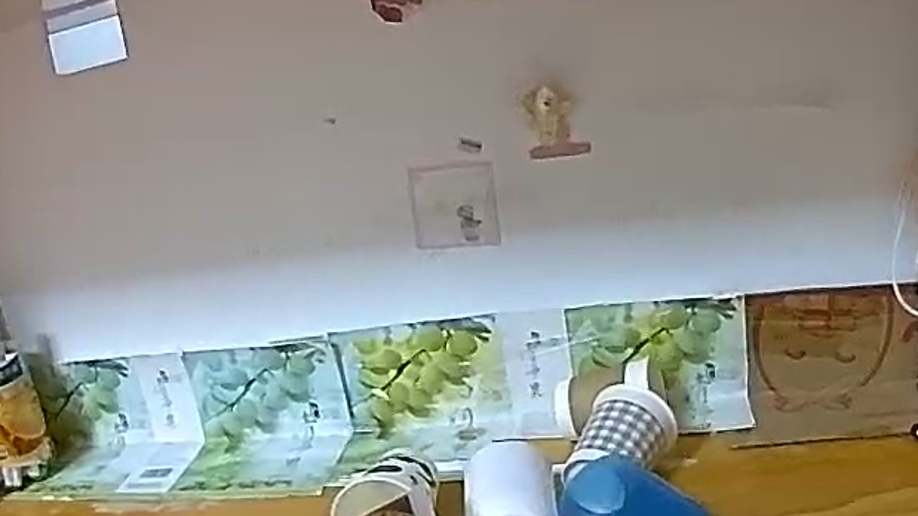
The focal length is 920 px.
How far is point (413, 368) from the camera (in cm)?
81.8
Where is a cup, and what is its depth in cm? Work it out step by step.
Location: (509, 478)
Edge pixels: (465, 507), (555, 502)
Size in pixels = √((555 - 465)² + (507 - 502)²) = 90 px
Physical size ≈ 6.1 cm
Depth = focal length · physical size / size in pixels = 920 · 6.1 / 90 = 62.4 cm
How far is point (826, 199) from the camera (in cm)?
69.1
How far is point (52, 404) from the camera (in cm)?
91.3
